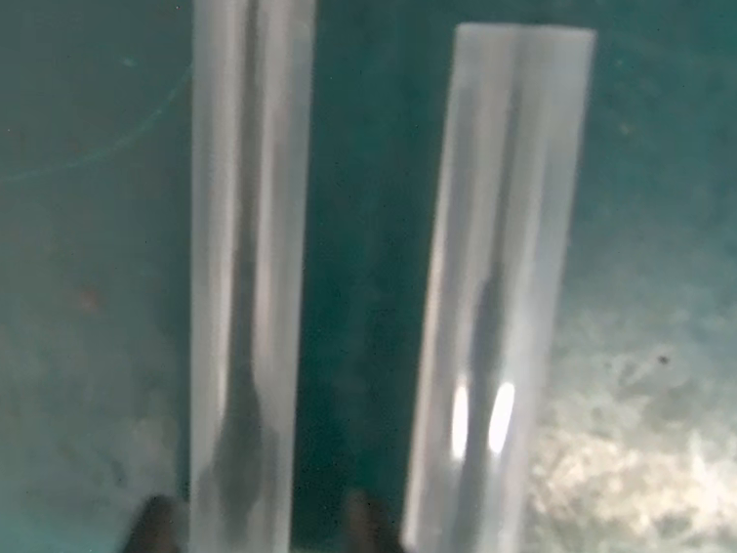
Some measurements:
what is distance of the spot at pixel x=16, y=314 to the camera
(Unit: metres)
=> approximately 0.091 m
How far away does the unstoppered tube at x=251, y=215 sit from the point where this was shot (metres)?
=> approximately 0.084 m
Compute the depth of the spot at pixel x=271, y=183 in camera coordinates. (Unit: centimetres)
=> approximately 8.4 cm
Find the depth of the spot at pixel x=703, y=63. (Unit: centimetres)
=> approximately 8.2 cm
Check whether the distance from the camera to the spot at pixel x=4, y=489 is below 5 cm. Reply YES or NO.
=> NO
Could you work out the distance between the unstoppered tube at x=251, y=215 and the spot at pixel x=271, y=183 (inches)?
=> approximately 0.2 in
